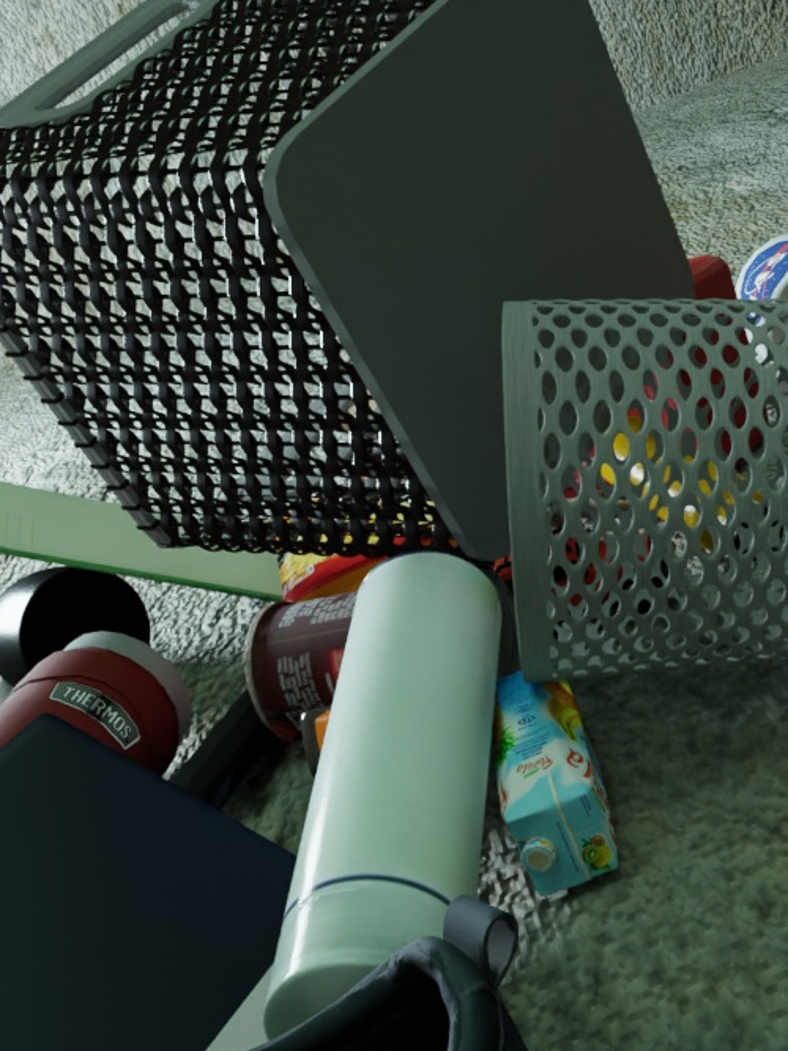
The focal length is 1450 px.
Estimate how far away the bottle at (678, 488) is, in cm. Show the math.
Edges: (578, 488), (787, 488)
Real span across the line of sight ~ 12.4 cm
Span in pixels = 787 - 578 = 209 px
Distance = focal length * real span / span in pixels = 1450 * 12.4 / 209 = 86.0 cm
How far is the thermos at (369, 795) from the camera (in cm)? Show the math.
Edges: (419, 552), (314, 1014)
Real span across the line of sight ~ 18.0 cm
Span in pixels = sqrt((419 - 314)**2 + (1014 - 552)**2) = 474 px
Distance = focal length * real span / span in pixels = 1450 * 18.0 / 474 = 55.1 cm
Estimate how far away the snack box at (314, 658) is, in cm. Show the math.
Edges: (245, 675), (514, 633)
Real span across the line of sight ~ 13.4 cm
Span in pixels = sqrt((514 - 245)**2 + (675 - 633)**2) = 272 px
Distance = focal length * real span / span in pixels = 1450 * 13.4 / 272 = 71.4 cm
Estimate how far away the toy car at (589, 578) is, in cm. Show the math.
Edges: (512, 578), (689, 578)
Real span across the line of sight ~ 9.1 cm
Span in pixels = 689 - 512 = 177 px
Distance = focal length * real span / span in pixels = 1450 * 9.1 / 177 = 74.5 cm
